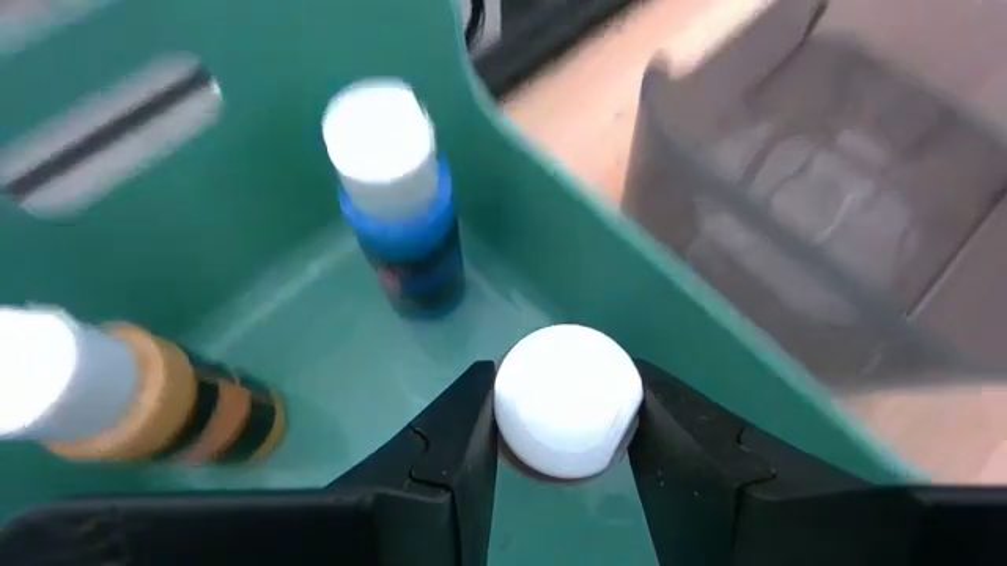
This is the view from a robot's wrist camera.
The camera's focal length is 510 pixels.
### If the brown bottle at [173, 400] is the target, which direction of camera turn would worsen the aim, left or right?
right

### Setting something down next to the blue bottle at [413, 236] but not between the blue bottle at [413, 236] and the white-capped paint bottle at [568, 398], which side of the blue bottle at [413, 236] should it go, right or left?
left

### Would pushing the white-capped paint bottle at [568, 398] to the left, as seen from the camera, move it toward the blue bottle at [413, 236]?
yes

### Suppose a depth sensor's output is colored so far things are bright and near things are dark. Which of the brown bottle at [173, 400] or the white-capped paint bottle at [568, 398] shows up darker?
the white-capped paint bottle

